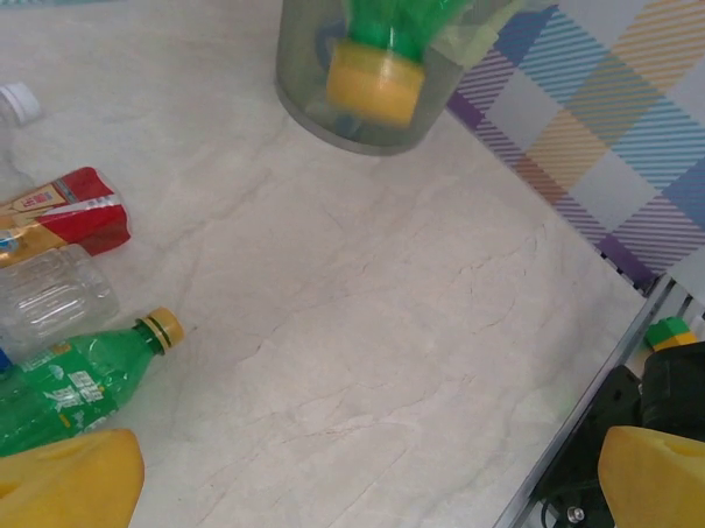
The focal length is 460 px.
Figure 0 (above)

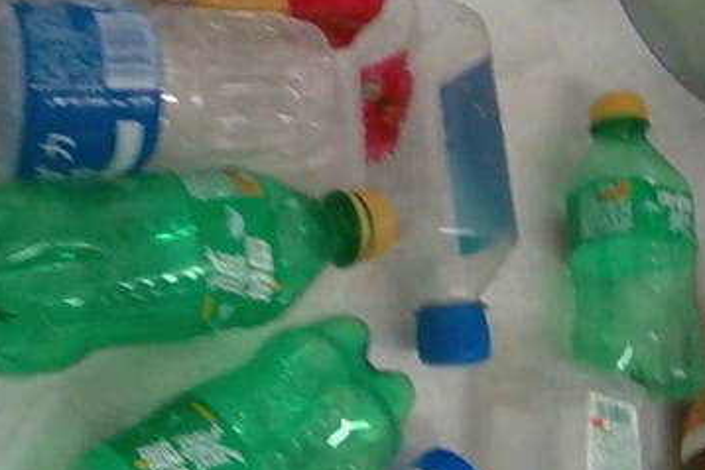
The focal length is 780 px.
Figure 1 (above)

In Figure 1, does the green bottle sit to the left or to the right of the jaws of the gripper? Right.
